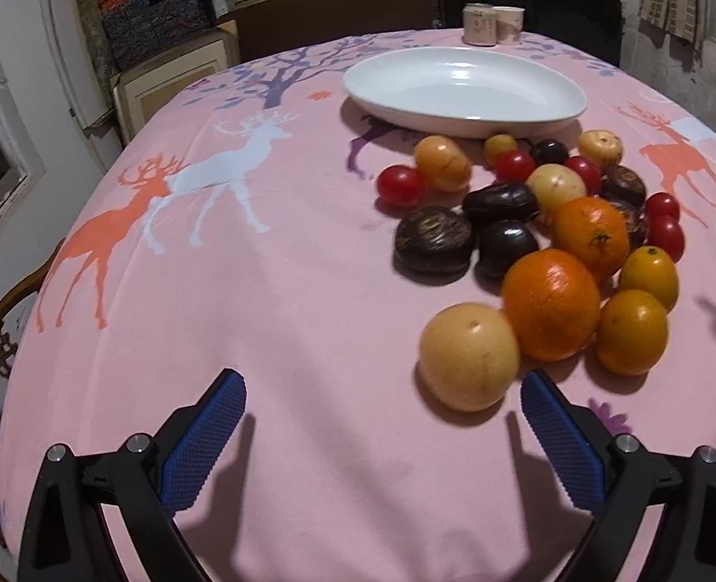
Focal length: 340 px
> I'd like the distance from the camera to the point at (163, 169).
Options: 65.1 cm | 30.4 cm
30.4 cm
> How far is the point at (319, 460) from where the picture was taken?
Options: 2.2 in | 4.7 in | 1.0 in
4.7 in
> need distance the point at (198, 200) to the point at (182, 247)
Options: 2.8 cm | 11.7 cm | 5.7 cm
5.7 cm
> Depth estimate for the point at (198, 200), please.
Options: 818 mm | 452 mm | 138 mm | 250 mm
250 mm
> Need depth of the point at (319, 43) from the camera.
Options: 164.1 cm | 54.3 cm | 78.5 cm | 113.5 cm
113.5 cm
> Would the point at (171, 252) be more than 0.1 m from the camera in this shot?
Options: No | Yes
Yes
